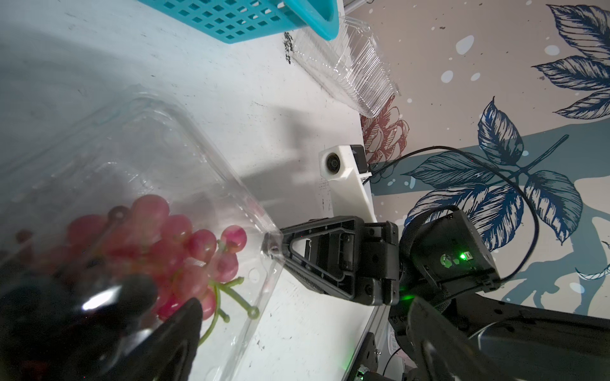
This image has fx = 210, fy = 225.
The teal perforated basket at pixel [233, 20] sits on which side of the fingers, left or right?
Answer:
left
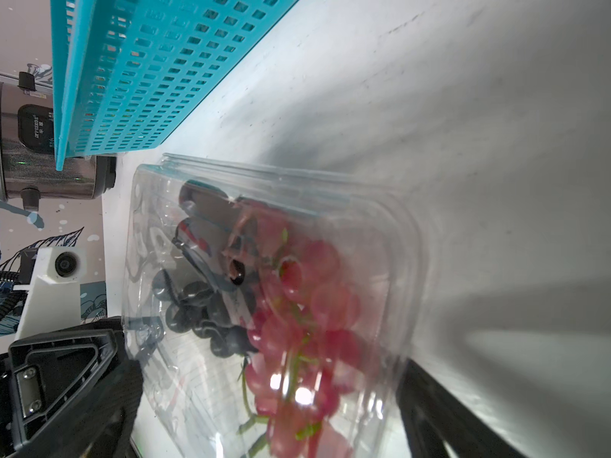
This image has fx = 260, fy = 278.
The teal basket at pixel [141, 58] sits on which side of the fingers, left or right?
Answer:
left
